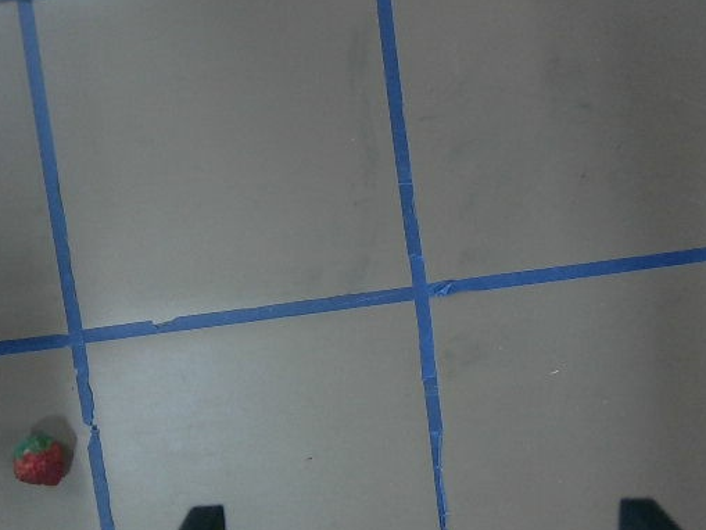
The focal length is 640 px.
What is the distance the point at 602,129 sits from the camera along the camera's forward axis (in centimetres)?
44.6

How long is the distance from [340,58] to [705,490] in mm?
403

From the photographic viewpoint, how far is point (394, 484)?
45.6 cm

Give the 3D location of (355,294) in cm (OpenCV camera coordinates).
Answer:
(0.2, 2.1, 45.2)

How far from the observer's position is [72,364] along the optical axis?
45.5 cm

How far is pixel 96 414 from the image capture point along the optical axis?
0.455 m

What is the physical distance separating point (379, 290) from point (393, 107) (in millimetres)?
127

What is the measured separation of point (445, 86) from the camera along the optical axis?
0.446 meters

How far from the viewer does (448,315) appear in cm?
45.1

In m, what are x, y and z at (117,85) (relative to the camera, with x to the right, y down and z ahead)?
(-0.161, -0.123, 0.448)

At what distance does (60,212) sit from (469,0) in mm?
317

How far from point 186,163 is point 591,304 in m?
0.300

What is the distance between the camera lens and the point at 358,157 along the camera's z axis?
44.8 centimetres

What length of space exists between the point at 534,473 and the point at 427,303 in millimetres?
146

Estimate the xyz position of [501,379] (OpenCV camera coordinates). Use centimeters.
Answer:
(10.5, 8.1, 45.3)

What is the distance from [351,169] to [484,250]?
109 millimetres

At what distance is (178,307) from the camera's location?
453mm

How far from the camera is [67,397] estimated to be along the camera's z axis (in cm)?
45.5
